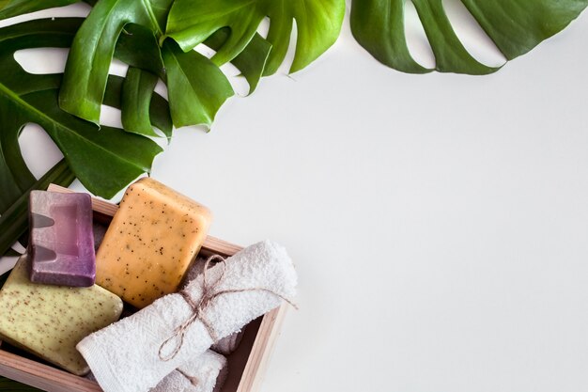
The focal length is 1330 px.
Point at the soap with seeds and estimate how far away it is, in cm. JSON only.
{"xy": [150, 243], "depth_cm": 92.9}
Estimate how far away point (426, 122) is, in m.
1.08
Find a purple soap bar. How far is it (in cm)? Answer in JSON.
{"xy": [61, 239], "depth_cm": 91.6}
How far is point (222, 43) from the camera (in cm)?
108.0
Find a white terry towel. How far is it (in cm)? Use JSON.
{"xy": [226, 340], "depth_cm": 94.4}
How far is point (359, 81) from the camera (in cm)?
109.1
